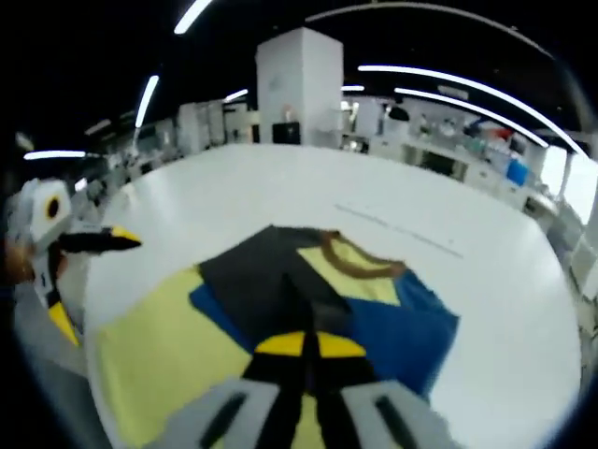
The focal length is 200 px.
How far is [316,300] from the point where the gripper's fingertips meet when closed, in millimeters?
94

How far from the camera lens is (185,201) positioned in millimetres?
501

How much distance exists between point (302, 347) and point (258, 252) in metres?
0.216

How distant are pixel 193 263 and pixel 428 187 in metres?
0.699

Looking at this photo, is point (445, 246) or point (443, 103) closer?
point (445, 246)

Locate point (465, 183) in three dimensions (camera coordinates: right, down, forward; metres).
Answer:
(1.688, -0.618, 1.509)

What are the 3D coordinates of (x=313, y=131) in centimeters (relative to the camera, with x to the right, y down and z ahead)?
(9.9, -158.3, 249.5)

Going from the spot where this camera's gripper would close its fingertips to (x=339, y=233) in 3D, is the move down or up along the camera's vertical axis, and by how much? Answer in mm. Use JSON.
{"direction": "up", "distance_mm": 70}

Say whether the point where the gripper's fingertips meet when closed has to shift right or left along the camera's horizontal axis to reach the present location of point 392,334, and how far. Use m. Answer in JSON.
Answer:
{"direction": "right", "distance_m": 0.080}

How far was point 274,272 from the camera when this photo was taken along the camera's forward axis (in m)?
0.259

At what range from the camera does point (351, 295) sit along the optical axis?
227 mm

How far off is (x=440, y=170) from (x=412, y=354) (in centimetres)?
317.0

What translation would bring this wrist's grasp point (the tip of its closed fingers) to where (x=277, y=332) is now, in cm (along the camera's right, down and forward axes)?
(-4.2, 3.7, 5.7)

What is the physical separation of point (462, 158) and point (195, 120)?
614.5 centimetres

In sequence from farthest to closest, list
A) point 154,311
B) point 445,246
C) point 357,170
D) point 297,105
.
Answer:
1. point 297,105
2. point 357,170
3. point 445,246
4. point 154,311

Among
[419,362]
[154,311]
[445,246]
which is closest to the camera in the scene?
[419,362]

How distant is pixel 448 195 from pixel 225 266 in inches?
26.01

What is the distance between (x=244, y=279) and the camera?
0.248 meters

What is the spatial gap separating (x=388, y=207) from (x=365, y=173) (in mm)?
274

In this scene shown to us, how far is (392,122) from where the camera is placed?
181.8 cm

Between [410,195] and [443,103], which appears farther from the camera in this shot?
[443,103]

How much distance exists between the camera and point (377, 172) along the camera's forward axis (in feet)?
2.183

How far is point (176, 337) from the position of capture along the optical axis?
0.174 m

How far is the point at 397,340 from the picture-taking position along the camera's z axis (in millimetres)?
170

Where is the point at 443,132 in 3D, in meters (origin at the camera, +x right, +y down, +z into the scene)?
(3.876, -3.110, 3.913)

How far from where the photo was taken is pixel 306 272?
0.854 feet

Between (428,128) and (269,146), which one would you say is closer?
(269,146)
